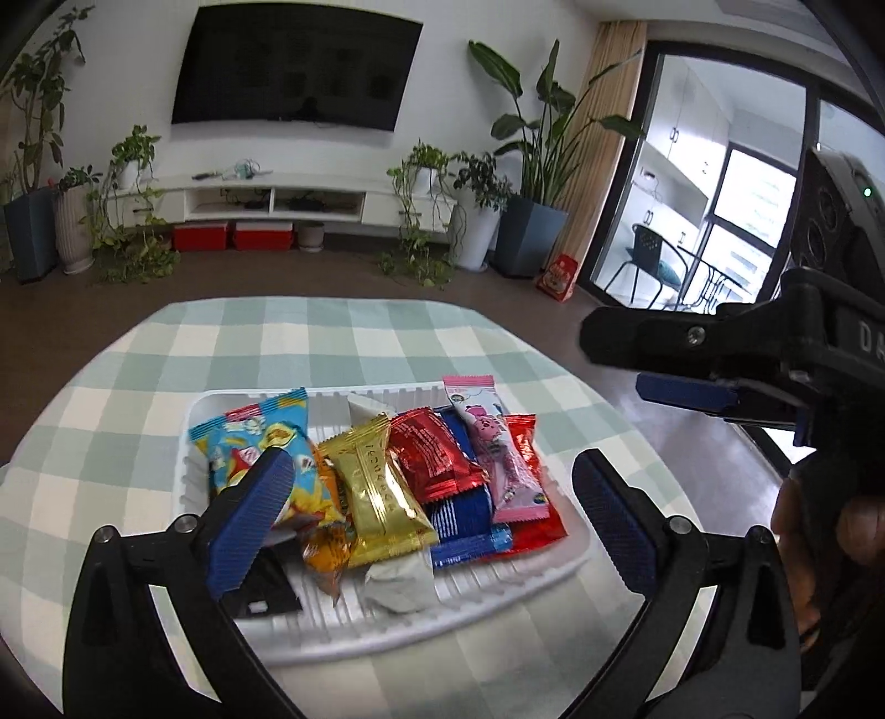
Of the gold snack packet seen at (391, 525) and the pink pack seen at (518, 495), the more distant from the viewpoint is the pink pack.
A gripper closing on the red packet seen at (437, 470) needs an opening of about 1.5 inches.
